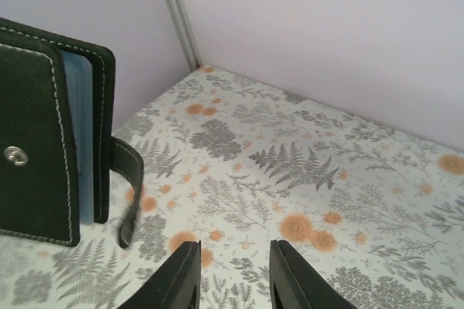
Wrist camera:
1. Suppose the image is mirrored so that its top and bottom trade places. Is the metal snap stud then on the right or left side?
Options: left | right
left
2. If the metal snap stud were slid straight up to the top edge of the photo, would it still be in the right half?
Options: no | yes
no
